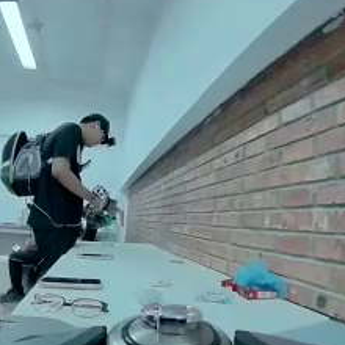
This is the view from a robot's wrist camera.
Q: Which one is more in the foreground, point (44, 210) or point (167, 171)?
A: point (44, 210)
Q: Which one is more in the foreground, point (323, 206) or point (218, 284)?
A: point (323, 206)
Q: Which one is more in the foreground, point (101, 280) or point (72, 290)?
A: point (72, 290)
Q: What depth would a depth sensor at the camera report for point (308, 236)?
A: 48.2 centimetres
Q: Say how far point (218, 284) is from point (323, 206).
A: 35.6 centimetres
Q: Any idea how far point (72, 290) is from point (44, 210)?
A: 82.6 centimetres
Q: Please estimate how far point (101, 280) lies from point (167, 171).
A: 117.0 centimetres
